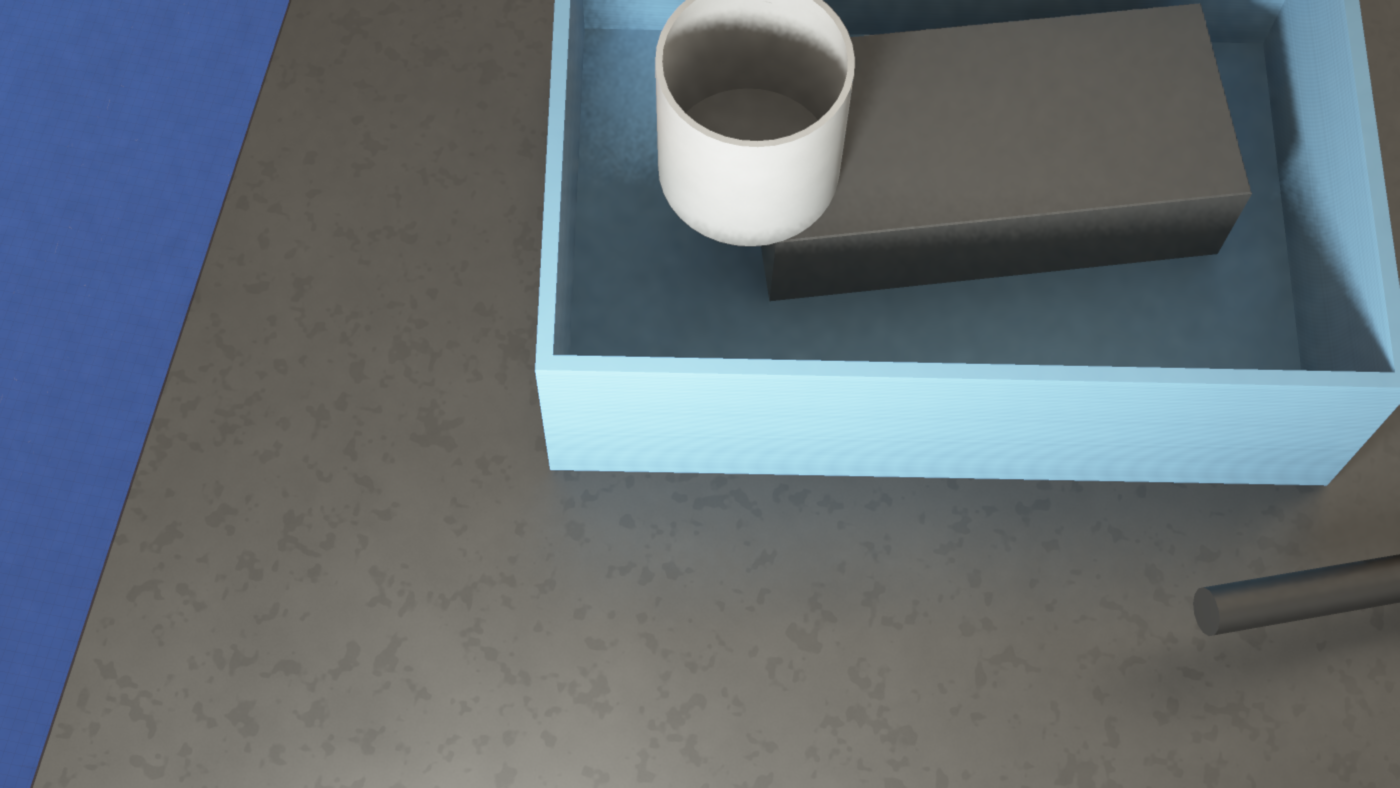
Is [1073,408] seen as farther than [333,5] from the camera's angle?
No

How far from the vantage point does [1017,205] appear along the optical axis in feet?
3.067

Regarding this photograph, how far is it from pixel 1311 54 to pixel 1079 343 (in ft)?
0.601

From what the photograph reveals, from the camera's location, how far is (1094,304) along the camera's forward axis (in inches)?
38.86

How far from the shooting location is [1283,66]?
39.91 inches

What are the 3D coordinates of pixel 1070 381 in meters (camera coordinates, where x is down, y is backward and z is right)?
(-0.005, -0.842, 0.160)

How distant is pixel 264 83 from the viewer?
3.391ft

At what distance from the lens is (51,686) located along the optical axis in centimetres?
184.7

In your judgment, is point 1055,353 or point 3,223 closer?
point 1055,353

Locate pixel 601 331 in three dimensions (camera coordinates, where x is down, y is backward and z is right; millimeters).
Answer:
(-31, -976, -49)

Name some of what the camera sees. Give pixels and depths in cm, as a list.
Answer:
- box (1024, 155): 94.6 cm

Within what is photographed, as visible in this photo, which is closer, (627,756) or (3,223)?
(627,756)

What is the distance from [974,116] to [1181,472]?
0.656 ft

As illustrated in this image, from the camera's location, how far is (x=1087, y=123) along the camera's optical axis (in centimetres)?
95.3

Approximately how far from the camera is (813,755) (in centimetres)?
89.7

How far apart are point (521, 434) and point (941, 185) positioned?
0.238m

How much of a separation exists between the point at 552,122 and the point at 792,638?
26.5cm

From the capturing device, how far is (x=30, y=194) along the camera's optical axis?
205.5cm
